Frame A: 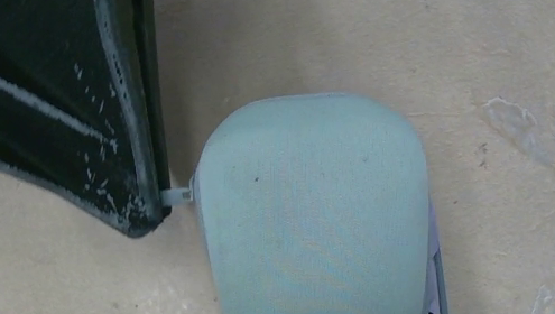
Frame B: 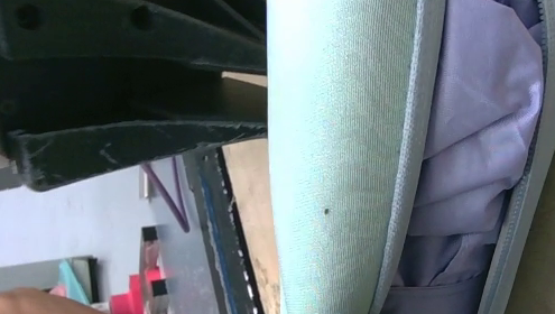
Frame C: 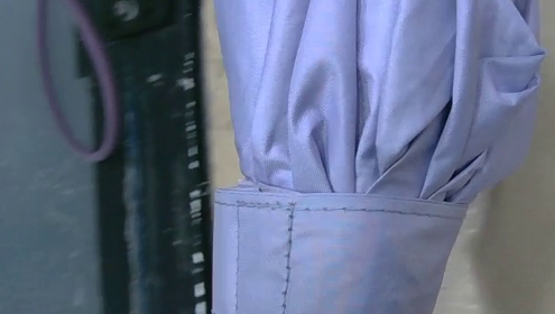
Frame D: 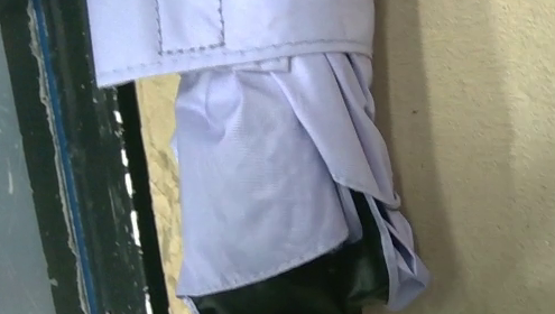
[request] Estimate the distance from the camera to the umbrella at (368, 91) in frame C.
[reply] 8.6 cm
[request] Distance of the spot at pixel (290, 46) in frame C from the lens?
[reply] 9.1 cm
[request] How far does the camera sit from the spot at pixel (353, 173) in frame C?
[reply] 8.7 cm
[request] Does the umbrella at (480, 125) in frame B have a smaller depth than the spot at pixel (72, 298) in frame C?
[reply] yes
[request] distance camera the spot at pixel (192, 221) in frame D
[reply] 11.7 cm
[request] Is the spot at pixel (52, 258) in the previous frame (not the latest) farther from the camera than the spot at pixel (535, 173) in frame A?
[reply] yes
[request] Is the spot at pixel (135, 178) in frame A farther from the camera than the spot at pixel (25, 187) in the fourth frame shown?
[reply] no
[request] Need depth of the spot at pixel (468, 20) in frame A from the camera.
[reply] 18.5 cm
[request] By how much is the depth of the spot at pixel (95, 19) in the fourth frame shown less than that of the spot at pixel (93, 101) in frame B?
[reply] 8.2 cm
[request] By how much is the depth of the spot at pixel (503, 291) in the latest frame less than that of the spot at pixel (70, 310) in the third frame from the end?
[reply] 101.7 cm
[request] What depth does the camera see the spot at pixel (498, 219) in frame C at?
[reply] 19.3 cm
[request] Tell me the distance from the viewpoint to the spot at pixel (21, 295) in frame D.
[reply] 38.1 cm
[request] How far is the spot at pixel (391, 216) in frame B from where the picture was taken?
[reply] 9.6 cm
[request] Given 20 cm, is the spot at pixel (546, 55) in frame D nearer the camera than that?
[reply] yes
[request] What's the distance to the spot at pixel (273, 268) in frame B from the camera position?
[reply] 34.4 cm
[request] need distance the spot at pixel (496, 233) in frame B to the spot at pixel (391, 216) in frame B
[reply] 3.3 cm
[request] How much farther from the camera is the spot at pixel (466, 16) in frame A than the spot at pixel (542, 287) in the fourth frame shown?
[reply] 6.3 cm
